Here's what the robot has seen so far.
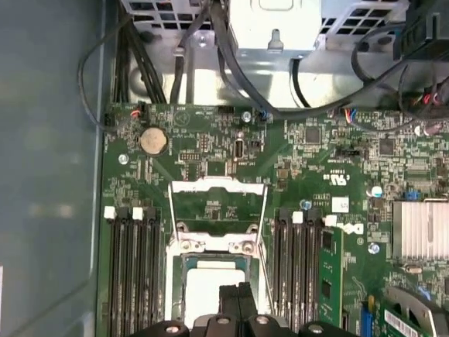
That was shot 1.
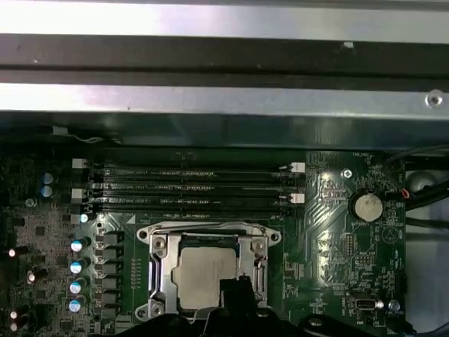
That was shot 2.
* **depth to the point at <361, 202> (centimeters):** 22
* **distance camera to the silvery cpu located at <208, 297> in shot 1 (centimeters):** 22
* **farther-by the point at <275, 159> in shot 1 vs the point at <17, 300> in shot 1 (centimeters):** 10
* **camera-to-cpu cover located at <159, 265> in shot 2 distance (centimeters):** 21
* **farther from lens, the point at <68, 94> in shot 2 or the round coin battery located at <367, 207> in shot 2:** round coin battery located at <367, 207> in shot 2
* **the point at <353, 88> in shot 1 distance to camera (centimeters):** 26
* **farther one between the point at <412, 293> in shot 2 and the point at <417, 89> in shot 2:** point at <412, 293> in shot 2
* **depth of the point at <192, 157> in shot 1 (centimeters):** 24
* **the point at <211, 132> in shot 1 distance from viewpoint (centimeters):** 24
